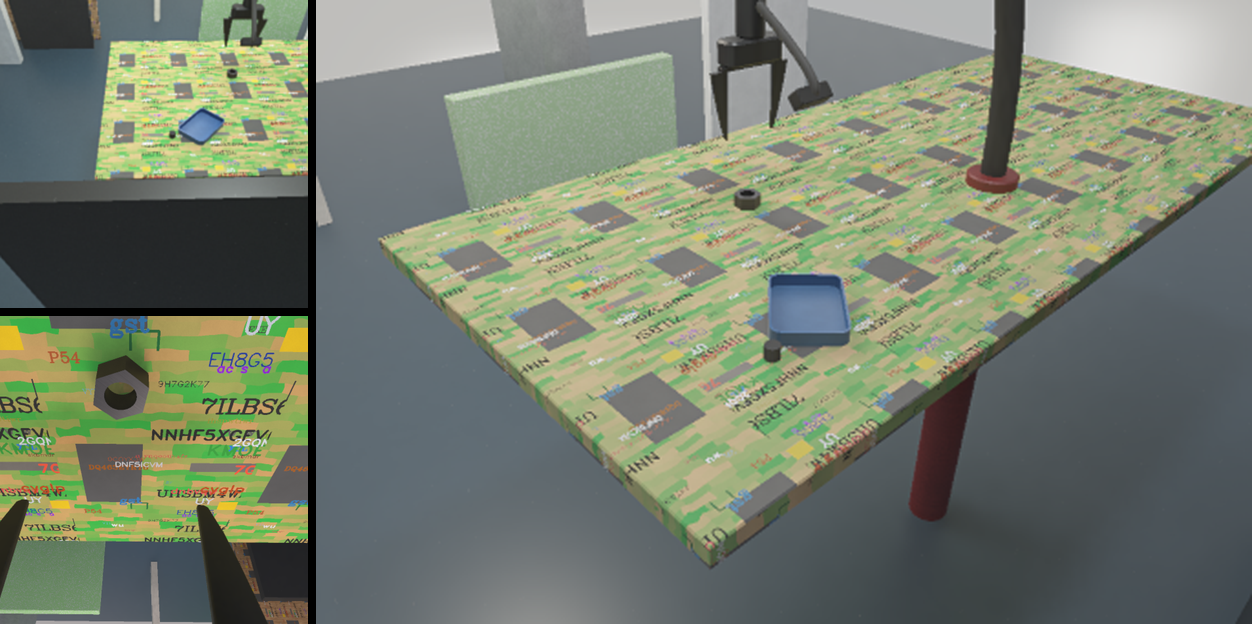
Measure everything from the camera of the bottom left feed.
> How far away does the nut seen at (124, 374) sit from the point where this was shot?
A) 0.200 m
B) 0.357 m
A
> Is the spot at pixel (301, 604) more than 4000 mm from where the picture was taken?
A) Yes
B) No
B
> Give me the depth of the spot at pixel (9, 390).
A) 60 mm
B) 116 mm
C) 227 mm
C
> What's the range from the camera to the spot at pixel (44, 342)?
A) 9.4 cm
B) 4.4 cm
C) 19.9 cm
C
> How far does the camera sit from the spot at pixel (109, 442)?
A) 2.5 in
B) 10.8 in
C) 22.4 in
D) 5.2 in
B
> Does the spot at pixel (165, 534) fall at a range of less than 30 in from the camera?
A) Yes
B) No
A
